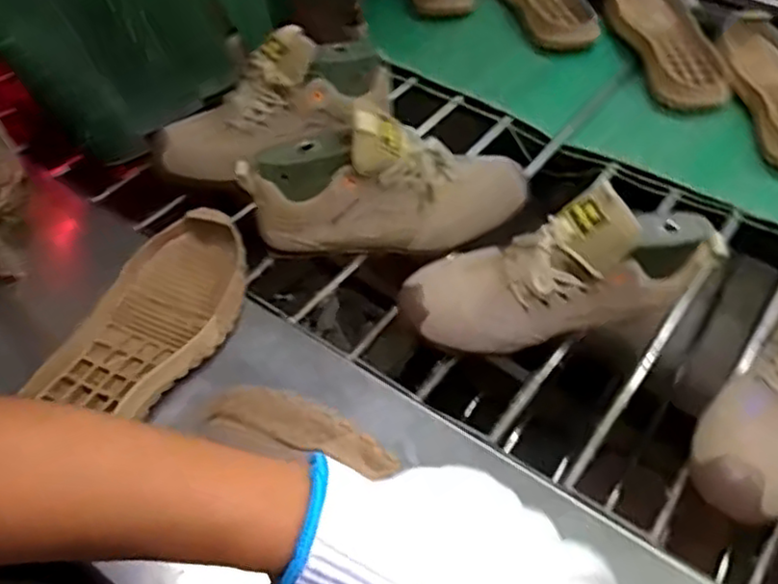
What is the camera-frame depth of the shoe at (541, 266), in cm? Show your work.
Edge pixels: (456, 350), (711, 225)
Real span across the line of sight ≈ 24.1 cm
Apparent span = √((711 − 456)² + (350 − 225)²) = 284 px
Focal length ≈ 690 px
Depth = focal length × real span ÷ apparent span = 690 × 24.1 ÷ 284 = 58.6 cm
